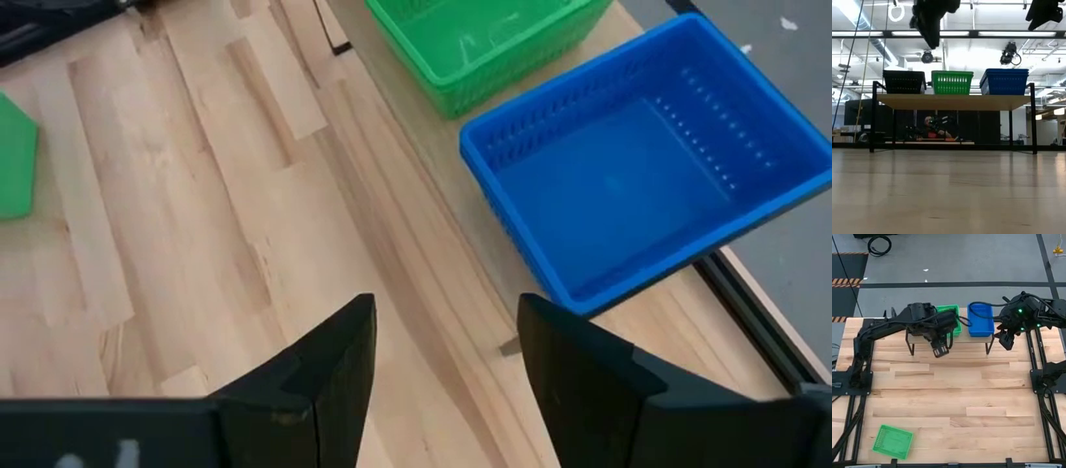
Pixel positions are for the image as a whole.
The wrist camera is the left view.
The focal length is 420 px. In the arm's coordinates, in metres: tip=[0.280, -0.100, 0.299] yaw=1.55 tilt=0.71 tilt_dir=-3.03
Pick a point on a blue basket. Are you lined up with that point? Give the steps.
Blue basket: at (636, 169)
Going straight down, the gripper lands at: (460, 366)
Gap right in the picture ≈ 0.118 m
Gap up in the picture ≈ 0.113 m
Picture right, in the arm's axes = (cos(yaw), sin(yaw)) = (cos(1.55), sin(1.55)) = (0.021, 1.000)
Picture up, in the arm's axes = (-sin(yaw), cos(yaw)) = (-1.000, 0.021)
Move = gap right × picture right + gap up × picture up = 0.118 × (0.021, 1.000) + 0.113 × (-1.000, 0.021) = (-0.111, 0.120) m
Goal = tip + move = (0.280, -0.100) + (-0.111, 0.120) = (0.169, 0.020) m
Length of the move = √((-0.111)² + 0.120²) = 0.163 m
Lined up (within 0.02 m)? 0.163 ≥ 0.02, so no
